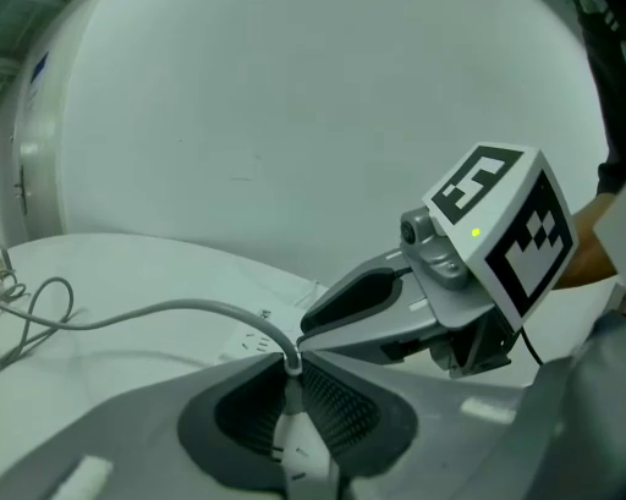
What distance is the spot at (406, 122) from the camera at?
33.3cm

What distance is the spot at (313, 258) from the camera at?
42.3cm

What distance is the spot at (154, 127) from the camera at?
31.2cm

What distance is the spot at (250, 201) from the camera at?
38.1cm

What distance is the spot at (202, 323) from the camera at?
18.4cm

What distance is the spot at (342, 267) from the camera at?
42.9cm

